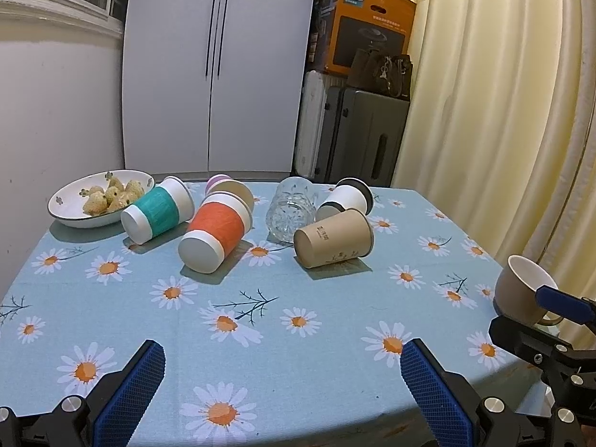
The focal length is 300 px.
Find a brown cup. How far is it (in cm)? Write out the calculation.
Position in the image: (340, 237)
Edges: (294, 246), (372, 229)
Size in pixels = √((372 - 294)² + (246 - 229)²) = 80 px
True size ≈ 10.4 cm
Distance from the camera = focal length · true size / size in pixels = 300 · 10.4 / 80 = 39.0 cm
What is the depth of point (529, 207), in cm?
70.9
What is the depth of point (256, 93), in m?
1.439
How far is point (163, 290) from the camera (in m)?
0.316
